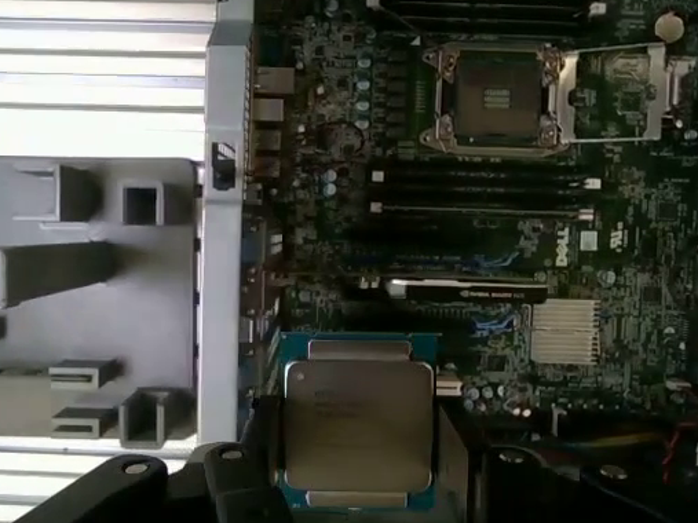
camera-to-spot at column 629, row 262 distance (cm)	39
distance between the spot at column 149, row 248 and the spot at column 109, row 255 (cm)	3
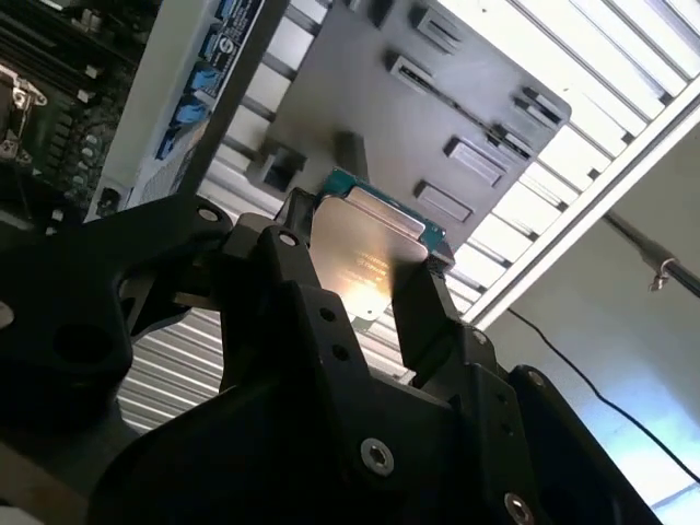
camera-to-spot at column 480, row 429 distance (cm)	8
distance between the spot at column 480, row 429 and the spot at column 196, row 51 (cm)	21
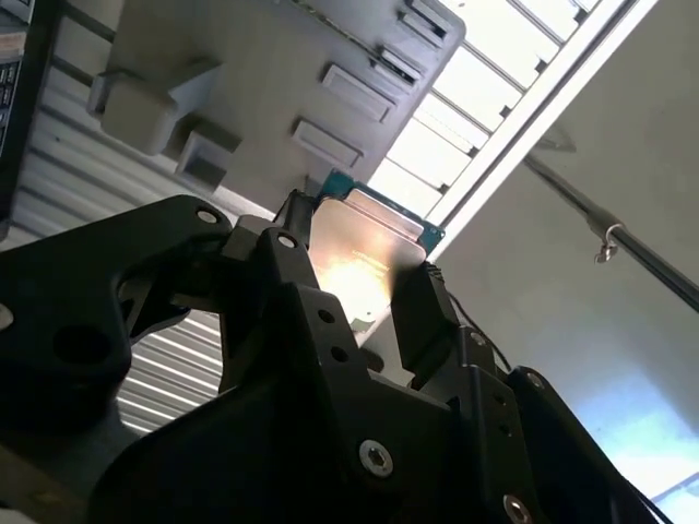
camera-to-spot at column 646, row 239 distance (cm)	139
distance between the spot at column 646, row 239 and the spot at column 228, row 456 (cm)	166
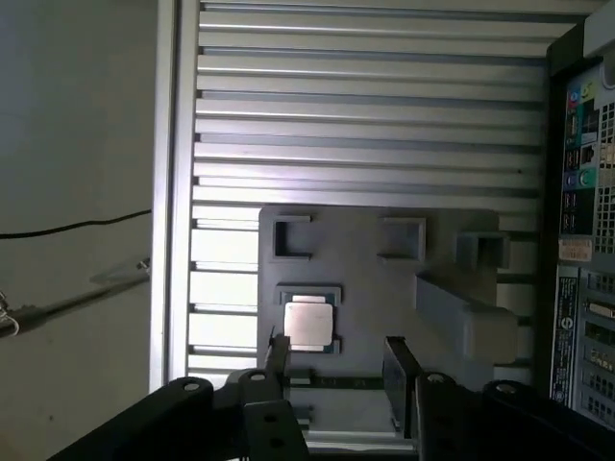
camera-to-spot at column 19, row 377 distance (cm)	123
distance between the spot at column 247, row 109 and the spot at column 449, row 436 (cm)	32
